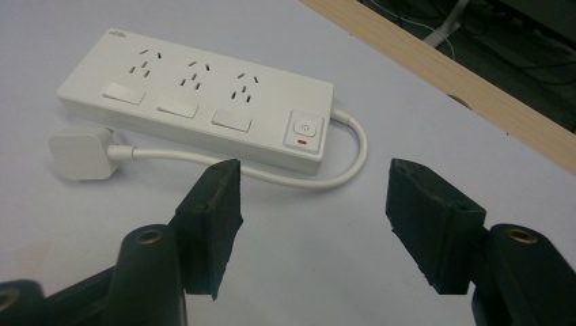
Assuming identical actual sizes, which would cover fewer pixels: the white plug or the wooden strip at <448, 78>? The wooden strip
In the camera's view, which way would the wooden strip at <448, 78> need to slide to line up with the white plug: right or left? Left
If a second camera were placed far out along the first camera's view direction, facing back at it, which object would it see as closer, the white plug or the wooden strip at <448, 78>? The wooden strip
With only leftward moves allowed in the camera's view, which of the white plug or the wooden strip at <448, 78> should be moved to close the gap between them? The wooden strip
